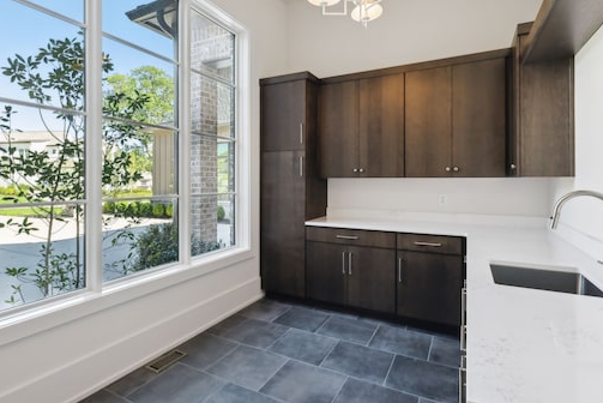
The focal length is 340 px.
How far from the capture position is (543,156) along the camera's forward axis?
258 cm

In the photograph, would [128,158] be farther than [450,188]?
No

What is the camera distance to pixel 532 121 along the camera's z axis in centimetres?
260

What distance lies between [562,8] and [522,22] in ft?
6.09

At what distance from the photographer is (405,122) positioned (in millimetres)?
3343

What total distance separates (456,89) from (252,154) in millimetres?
2074

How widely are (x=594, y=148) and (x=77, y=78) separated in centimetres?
319

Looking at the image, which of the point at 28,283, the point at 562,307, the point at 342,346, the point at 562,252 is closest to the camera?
the point at 562,307

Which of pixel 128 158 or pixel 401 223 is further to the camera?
pixel 401 223

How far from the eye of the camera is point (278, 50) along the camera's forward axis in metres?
4.06

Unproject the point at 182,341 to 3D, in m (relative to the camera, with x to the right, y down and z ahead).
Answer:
(-0.96, 1.11, 2.73)

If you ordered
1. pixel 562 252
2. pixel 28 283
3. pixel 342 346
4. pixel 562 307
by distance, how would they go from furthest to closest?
pixel 342 346 > pixel 562 252 > pixel 28 283 > pixel 562 307

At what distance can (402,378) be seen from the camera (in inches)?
92.0

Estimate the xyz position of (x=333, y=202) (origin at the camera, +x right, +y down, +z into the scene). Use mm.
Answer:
(376, -2, 4085)

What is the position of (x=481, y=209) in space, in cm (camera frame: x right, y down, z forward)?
(175, 7, 343)

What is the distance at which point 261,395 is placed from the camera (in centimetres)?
211

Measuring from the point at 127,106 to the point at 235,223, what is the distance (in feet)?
5.44

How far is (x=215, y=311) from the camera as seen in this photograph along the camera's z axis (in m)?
3.10

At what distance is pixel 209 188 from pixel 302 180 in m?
0.97

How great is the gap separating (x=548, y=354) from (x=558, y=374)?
0.11 metres

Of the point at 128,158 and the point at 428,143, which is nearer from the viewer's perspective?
the point at 128,158

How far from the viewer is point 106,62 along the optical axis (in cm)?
214

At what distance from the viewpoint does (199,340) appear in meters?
2.79
